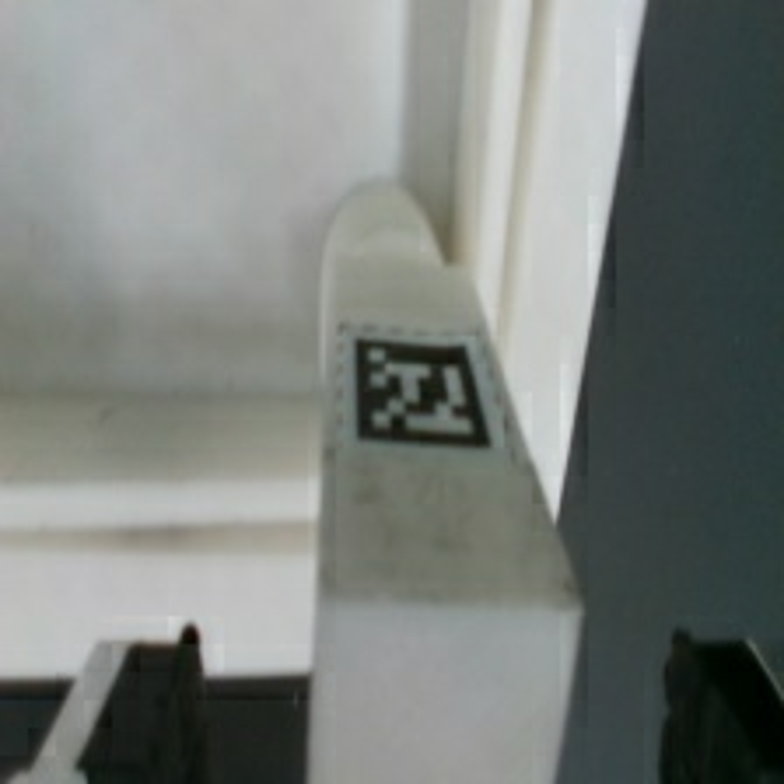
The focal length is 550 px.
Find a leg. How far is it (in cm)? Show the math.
Location: (439, 526)
Edges: (322, 482), (539, 487)
Size in the image = √((539 - 322)² + (487 - 482)²) = 217 px
Real size ≈ 3.1 cm
Depth = focal length × real size / size in the image = 550 × 3.1 / 217 = 7.9 cm
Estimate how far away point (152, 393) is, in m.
0.153
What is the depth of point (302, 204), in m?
0.146
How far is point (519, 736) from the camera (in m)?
0.073
